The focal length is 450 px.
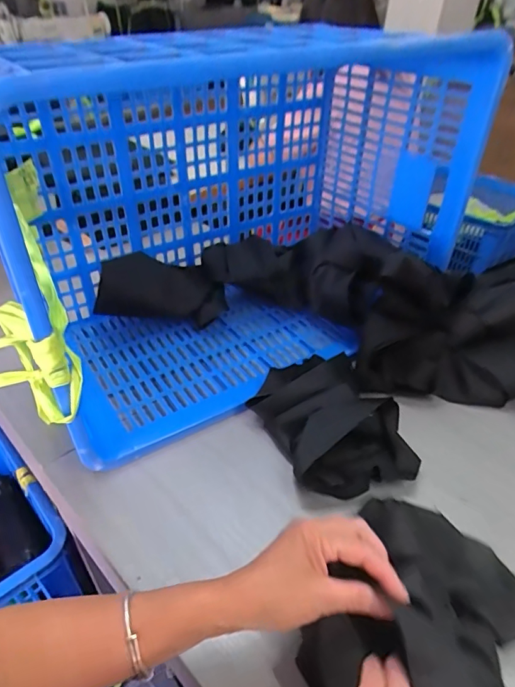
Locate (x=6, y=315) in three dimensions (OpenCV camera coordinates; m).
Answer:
(-0.260, -0.029, 0.459)

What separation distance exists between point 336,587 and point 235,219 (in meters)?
0.65

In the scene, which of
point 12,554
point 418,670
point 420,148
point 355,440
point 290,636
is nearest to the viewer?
point 418,670

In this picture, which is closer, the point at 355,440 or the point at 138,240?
the point at 355,440

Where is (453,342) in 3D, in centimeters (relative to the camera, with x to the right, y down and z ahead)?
(27.8, 0.0, 66.1)

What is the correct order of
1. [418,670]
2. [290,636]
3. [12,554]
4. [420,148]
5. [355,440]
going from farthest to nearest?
[12,554] > [420,148] > [355,440] > [290,636] > [418,670]

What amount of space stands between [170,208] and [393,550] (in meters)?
0.59

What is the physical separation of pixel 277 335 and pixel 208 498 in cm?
30.5

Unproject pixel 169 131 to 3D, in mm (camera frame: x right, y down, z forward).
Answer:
(-132, -315, 686)

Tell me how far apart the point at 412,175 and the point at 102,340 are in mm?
549

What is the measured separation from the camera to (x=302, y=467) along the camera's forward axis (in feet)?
1.74

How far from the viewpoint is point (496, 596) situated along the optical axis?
404 millimetres

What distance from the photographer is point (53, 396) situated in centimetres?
45.2

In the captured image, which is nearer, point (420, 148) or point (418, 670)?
point (418, 670)

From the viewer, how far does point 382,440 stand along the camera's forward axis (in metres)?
0.58

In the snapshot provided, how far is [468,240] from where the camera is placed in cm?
147.6

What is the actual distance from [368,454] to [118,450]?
1.032ft

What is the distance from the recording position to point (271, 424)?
59.7cm

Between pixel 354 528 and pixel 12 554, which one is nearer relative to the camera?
pixel 354 528

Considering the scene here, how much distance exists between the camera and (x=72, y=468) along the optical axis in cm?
55.6

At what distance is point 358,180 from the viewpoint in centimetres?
81.5

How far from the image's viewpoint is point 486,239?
4.837 feet

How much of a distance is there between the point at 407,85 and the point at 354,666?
71.4 centimetres
